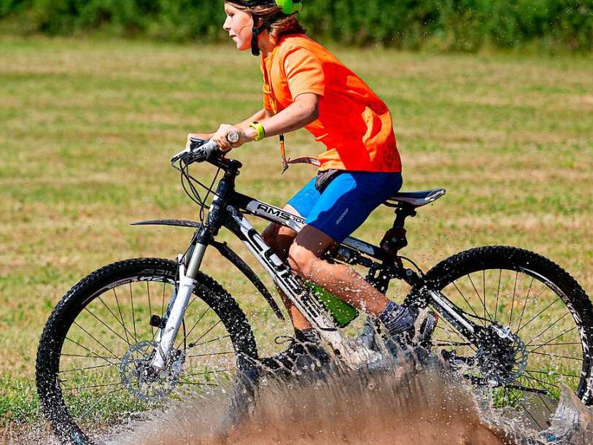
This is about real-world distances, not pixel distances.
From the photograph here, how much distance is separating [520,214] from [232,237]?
3094 millimetres

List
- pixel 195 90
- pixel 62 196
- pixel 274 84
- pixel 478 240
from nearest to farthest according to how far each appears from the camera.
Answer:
1. pixel 274 84
2. pixel 478 240
3. pixel 62 196
4. pixel 195 90

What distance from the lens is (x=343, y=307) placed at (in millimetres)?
11167

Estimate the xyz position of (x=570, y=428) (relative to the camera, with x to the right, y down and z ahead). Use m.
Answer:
(1.22, 0.92, 11.25)

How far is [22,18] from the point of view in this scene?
7841 cm

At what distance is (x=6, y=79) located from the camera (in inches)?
2115

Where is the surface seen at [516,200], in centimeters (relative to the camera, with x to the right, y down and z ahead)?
(225, -23, 2588)

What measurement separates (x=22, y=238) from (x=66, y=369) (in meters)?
10.1

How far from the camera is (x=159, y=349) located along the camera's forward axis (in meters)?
10.9

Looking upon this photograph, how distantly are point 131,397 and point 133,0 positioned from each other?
6205 cm

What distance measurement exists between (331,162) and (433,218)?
12.9 meters

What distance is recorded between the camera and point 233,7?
10863mm

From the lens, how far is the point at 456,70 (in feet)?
171

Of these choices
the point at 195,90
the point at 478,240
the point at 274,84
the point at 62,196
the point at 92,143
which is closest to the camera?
the point at 274,84

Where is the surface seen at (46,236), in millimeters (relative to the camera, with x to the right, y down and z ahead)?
(-2304, 131, 23278)

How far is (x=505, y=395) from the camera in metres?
11.8

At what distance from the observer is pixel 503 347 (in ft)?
37.3

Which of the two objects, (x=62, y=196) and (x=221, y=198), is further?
(x=62, y=196)

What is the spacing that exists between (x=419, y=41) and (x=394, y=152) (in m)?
50.1

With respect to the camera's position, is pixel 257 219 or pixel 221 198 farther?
pixel 257 219

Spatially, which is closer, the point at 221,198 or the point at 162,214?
the point at 221,198

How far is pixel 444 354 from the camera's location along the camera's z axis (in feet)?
37.2

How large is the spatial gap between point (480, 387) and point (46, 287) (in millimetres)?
8201
